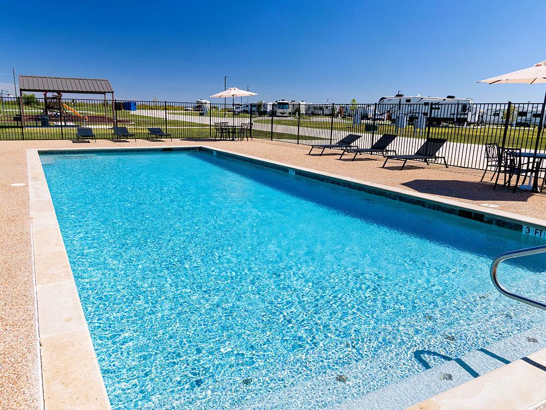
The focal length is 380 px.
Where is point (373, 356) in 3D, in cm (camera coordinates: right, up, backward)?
(77, -116, -288)

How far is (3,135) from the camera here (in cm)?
1808

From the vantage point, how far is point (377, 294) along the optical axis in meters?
3.88

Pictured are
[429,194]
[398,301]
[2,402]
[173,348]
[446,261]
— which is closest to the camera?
[2,402]

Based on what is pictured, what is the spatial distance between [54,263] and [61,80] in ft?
83.7

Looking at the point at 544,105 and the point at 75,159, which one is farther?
the point at 75,159

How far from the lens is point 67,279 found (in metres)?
3.22

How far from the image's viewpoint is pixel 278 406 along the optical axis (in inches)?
94.0

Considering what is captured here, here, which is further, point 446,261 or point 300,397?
point 446,261

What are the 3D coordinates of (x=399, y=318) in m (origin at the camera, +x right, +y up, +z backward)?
(1.15, -1.04, -3.42)

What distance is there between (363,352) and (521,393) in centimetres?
112

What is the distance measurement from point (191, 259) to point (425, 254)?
3.10m

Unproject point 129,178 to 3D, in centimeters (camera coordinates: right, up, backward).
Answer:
(-373, 69, -976)

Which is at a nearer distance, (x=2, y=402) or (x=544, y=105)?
(x=2, y=402)

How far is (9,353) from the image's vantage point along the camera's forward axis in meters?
2.26

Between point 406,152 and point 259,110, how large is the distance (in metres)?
39.6

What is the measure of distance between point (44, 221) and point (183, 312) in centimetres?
257

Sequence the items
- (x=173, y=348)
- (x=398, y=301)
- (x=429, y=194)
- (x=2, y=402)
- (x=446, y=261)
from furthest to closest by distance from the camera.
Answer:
(x=429, y=194) > (x=446, y=261) > (x=398, y=301) > (x=173, y=348) > (x=2, y=402)

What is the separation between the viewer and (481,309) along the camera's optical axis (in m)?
3.57

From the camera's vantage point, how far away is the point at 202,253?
4887mm

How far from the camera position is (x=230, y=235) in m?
5.65

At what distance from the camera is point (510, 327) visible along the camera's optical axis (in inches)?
127

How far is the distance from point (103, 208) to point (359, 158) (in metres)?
8.41
